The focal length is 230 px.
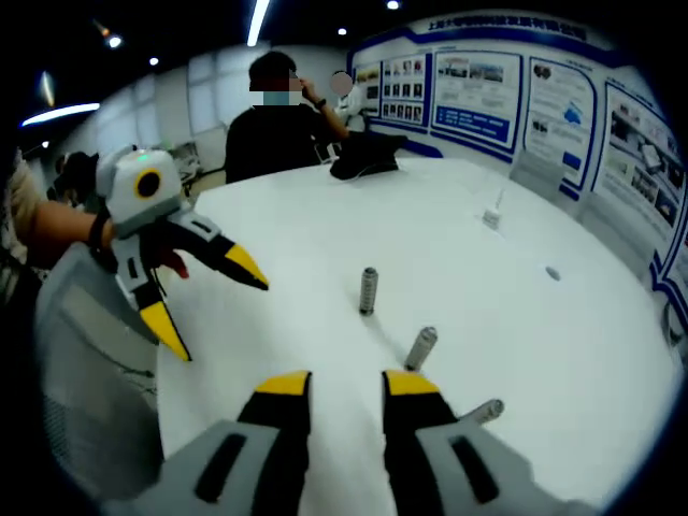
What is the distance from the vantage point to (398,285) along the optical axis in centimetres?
26.8

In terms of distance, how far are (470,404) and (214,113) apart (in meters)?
4.762

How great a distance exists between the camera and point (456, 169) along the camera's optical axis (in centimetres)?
74.9

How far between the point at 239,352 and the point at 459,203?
52.3cm

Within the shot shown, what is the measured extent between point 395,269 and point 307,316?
0.129m

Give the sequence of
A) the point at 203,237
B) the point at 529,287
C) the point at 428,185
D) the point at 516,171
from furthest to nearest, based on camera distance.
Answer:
the point at 516,171 → the point at 428,185 → the point at 529,287 → the point at 203,237

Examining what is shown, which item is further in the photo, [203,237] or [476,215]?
[476,215]

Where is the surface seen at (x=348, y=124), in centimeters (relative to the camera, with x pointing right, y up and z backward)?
(1.0, 155.5, -213.0)

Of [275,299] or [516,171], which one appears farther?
[516,171]

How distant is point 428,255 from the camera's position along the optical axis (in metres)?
0.316

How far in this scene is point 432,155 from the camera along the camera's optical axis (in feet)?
8.129

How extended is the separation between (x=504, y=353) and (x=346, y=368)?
0.169 m

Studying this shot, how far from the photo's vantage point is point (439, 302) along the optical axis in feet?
0.807

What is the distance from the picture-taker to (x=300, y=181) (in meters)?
0.571

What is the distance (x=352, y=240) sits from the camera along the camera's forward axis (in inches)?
13.57

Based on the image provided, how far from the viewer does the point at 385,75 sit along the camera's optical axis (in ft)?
8.346

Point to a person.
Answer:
(282, 133)

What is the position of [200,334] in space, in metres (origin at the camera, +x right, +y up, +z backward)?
(-0.162, -0.076, -0.203)
